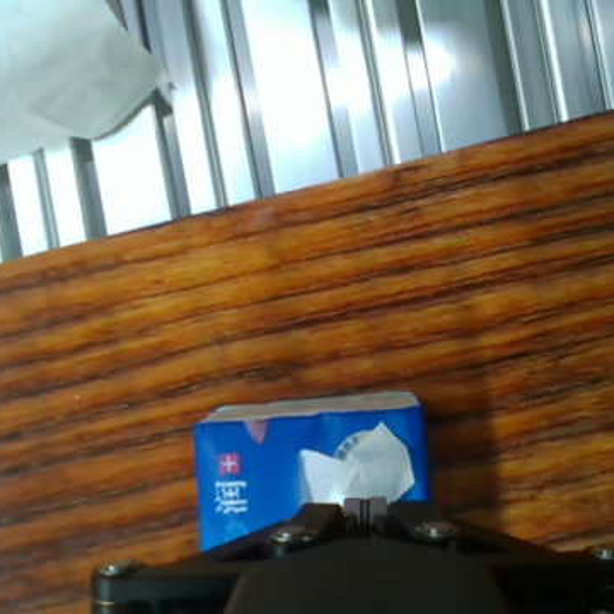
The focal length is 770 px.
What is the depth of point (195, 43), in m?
0.359
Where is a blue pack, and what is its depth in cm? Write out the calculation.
Position in the image: (318, 451)
Edge pixels: (199, 479), (426, 458)
Apparent size = sqrt((426 - 199)^2 + (479 - 458)^2) = 228 px
True size: about 9.1 cm
Distance from the camera = focal length * true size / apparent size = 770 * 9.1 / 228 = 30.7 cm
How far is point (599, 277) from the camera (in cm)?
35.2
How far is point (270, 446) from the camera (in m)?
0.306
